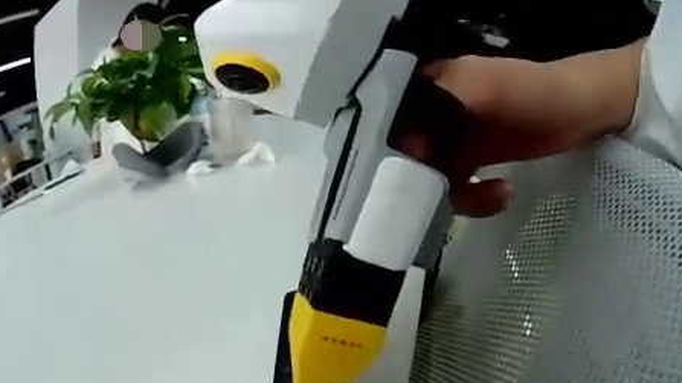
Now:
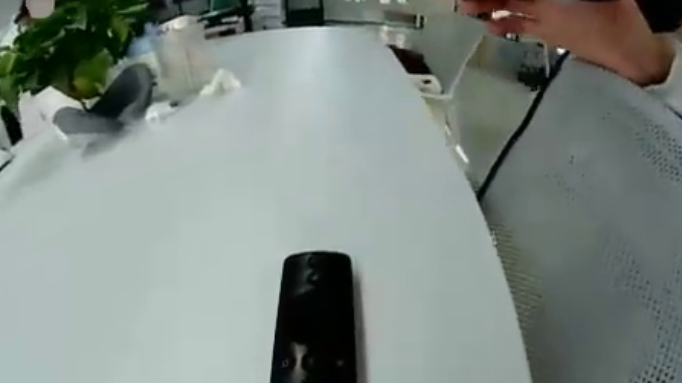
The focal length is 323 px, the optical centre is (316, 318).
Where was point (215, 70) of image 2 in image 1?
[256, 143]
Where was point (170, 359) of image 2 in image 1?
[103, 346]
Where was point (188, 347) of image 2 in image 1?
[118, 341]
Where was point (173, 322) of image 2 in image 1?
[119, 323]
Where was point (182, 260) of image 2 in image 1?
[149, 284]
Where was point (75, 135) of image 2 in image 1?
[127, 170]
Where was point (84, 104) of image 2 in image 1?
[144, 145]
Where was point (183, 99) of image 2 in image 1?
[224, 163]
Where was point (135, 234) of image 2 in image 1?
[131, 258]
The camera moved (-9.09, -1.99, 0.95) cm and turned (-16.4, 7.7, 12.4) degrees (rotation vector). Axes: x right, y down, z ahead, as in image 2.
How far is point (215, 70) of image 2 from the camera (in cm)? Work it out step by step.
Match in image 1: (256, 143)
Lens distortion: too large to triangulate
Depth by eye ≈ 38.5 cm
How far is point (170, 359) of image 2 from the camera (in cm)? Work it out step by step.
Match in image 1: (103, 346)
Lens distortion: too large to triangulate
Depth by eye ≈ 16.1 cm
